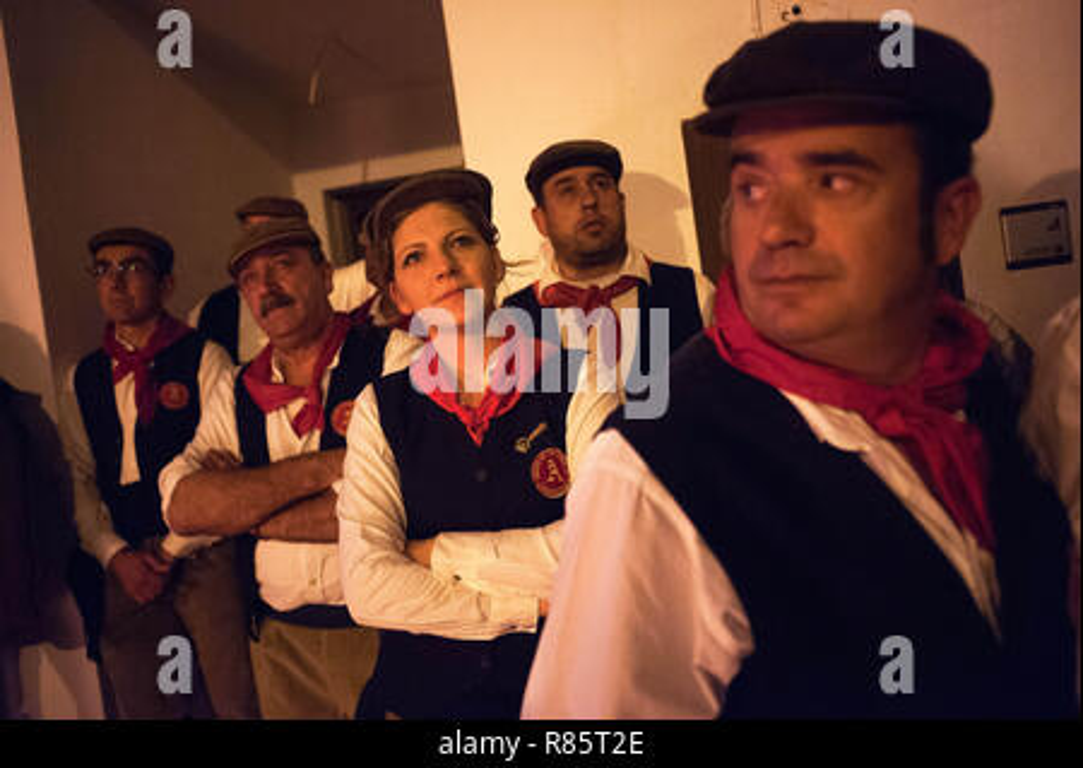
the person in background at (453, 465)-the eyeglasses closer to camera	person in background
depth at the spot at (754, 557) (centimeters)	97
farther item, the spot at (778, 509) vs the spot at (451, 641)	spot at (451, 641)
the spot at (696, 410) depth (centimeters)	101
